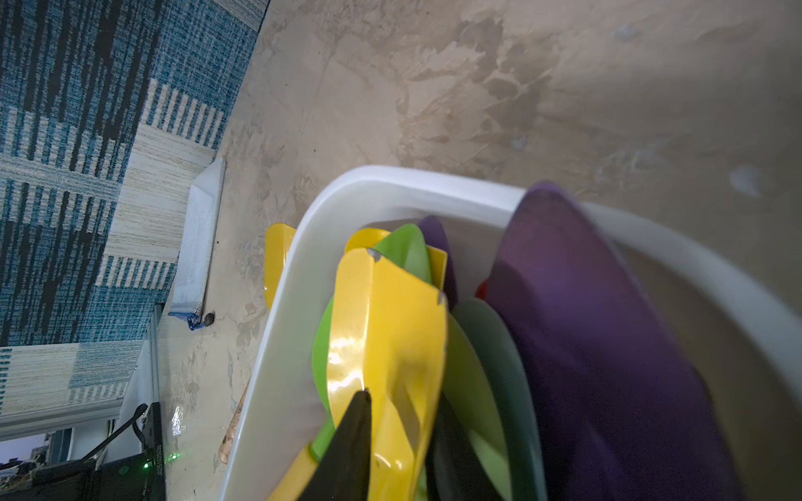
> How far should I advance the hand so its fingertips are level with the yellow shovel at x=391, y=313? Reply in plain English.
Still 1.8cm.
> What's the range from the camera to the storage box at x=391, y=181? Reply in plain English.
Maybe 10.2cm.
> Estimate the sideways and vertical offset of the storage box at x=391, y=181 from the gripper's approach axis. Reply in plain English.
Shift 0.2cm to the left and 6.2cm up.
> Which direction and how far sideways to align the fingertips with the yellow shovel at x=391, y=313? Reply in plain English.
It's 0.2cm to the left.
